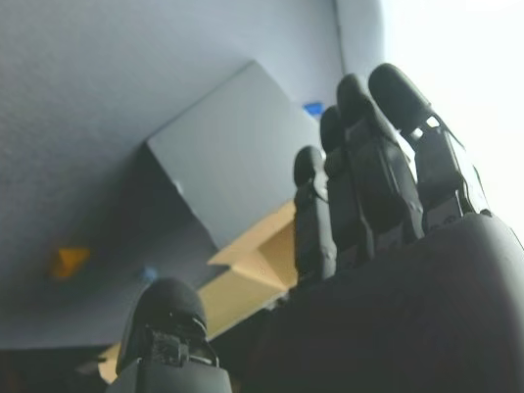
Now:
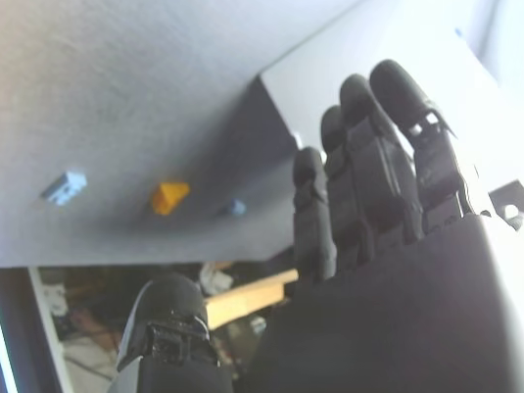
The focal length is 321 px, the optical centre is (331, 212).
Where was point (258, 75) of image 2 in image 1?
[144, 142]
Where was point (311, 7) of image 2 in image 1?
[182, 88]
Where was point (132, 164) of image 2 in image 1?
[26, 228]
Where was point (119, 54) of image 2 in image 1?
[10, 127]
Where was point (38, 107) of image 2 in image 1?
out of view
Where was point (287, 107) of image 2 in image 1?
[168, 163]
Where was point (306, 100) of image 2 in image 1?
[183, 156]
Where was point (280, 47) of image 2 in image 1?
[161, 119]
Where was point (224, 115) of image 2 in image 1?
[117, 177]
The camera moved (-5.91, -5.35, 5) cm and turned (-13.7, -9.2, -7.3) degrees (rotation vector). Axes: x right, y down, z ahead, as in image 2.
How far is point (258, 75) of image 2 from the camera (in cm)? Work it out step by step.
Same point in image 1: (144, 142)
Lens distortion: small
With the camera's turn undone = (144, 142) rotated by (13.7, 9.2, 7.3) degrees = (209, 43)
Disparity in x = 209 − 258 = -49 px
Pixels from centre = 209 − 331 = -122 px
Depth = (focal length × move right − pixels from centre × move ahead) / disparity = (321 × (-5.91) − (-122) × 5) / (-49) = (-1897.11 − (-610)) / (-49) = -1287.11 / (-49) = 26.3 cm
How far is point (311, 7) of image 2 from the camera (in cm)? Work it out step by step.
Same point in image 1: (182, 88)
Lens distortion: small
With the camera's turn undone = (182, 88) rotated by (13.7, 9.2, 7.3) degrees = (248, -17)
Disparity in x = 248 − 311 = -63 px
Pixels from centre = 248 − 331 = -83 px
Depth = (focal length × move right − pixels from centre × move ahead) / disparity = (321 × (-5.91) − (-83) × 5) / (-63) = (-1897.11 − (-415)) / (-63) = -1482.11 / (-63) = 23.5 cm
